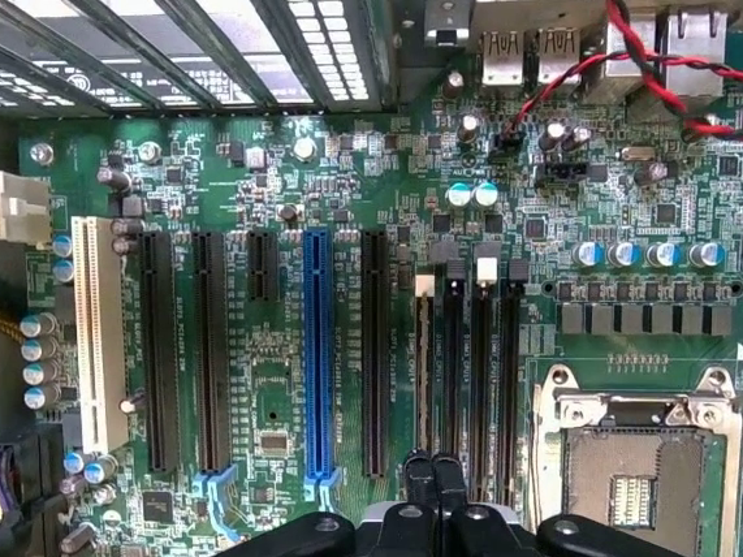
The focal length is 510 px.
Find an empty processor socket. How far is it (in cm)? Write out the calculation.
Location: (635, 489)
Endpoints: (565, 481), (700, 494)
Size in the image = sqrt((700 - 565)**2 + (494 - 481)**2) = 136 px
Real size ~ 5.0 cm
Depth = focal length * real size / size in the image = 510 * 5.0 / 136 = 18.8 cm
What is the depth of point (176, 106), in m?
0.181
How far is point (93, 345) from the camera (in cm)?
18.5
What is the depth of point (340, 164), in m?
0.187
